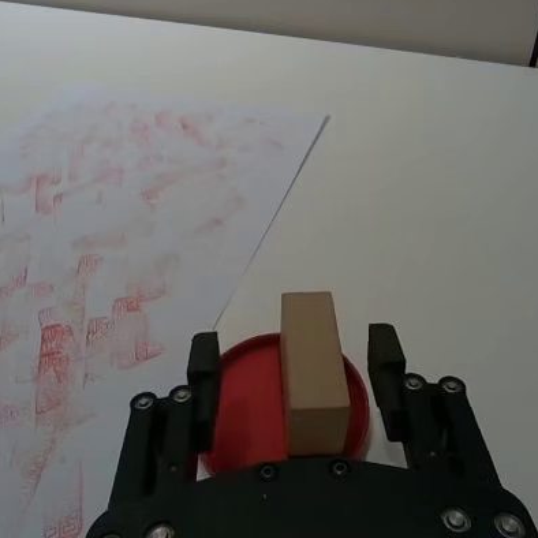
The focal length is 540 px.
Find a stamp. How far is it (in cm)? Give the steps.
Location: (313, 369)
Edge pixels: (283, 375), (344, 370)
Apparent span = √((344 − 283)² + (375 − 370)²) = 61 px
Physical span ≈ 1.8 cm
Depth = focal length × physical span / apparent span = 540 × 1.8 / 61 = 15.9 cm
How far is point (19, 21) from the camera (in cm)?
52.3
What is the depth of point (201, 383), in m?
0.15
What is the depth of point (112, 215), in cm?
29.6
